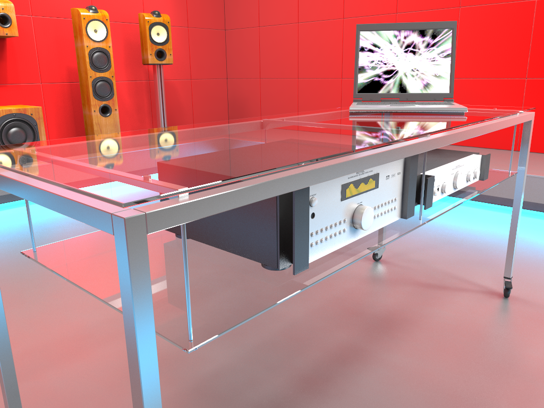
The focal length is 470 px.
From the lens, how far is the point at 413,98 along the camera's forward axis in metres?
1.63

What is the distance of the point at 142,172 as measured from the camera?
622 mm

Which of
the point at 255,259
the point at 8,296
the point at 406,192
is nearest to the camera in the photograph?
the point at 255,259

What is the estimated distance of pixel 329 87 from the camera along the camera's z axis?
4301mm

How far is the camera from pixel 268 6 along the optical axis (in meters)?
4.58

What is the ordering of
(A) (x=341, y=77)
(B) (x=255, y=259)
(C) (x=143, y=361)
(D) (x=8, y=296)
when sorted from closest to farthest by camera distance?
(C) (x=143, y=361) < (B) (x=255, y=259) < (D) (x=8, y=296) < (A) (x=341, y=77)

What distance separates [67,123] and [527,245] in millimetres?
3493

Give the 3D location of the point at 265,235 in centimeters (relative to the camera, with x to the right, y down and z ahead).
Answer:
(-1, 5, 80)

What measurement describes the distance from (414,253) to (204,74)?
3447 millimetres

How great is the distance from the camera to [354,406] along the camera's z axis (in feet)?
3.90

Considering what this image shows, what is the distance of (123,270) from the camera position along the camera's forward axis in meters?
0.50

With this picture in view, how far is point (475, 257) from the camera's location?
2.12 meters

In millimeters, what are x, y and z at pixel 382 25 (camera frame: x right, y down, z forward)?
(388, -626, 1649)

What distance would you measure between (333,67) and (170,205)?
3958mm

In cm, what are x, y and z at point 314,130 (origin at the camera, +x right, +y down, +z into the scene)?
(9, -16, 104)

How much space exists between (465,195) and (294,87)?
11.3 ft

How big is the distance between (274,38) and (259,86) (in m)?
0.51

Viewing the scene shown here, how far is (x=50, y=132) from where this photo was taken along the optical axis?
12.6 ft

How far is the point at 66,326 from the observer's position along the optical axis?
159 cm

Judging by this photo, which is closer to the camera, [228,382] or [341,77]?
[228,382]

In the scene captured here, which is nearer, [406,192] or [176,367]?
[406,192]

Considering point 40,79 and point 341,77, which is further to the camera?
point 341,77

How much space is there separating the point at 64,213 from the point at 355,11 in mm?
3885
